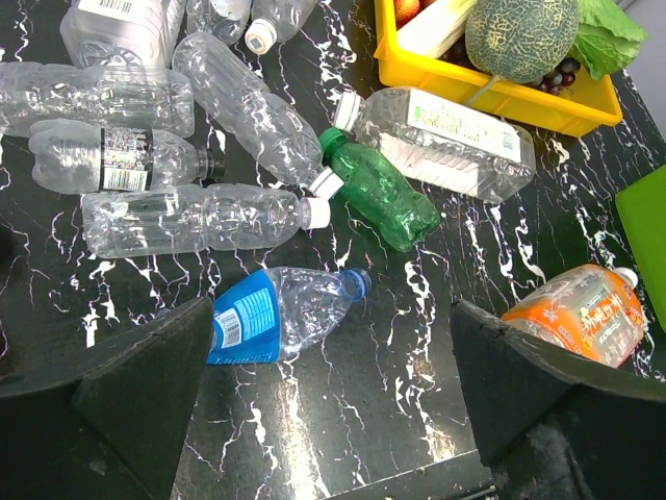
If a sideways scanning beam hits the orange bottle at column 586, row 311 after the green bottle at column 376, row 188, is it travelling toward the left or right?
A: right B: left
A
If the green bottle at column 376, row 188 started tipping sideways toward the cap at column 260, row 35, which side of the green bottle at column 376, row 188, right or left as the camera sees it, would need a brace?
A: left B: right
A
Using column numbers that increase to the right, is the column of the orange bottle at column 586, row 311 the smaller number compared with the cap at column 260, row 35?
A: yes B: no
B
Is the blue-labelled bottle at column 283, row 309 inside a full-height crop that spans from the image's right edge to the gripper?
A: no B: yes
A
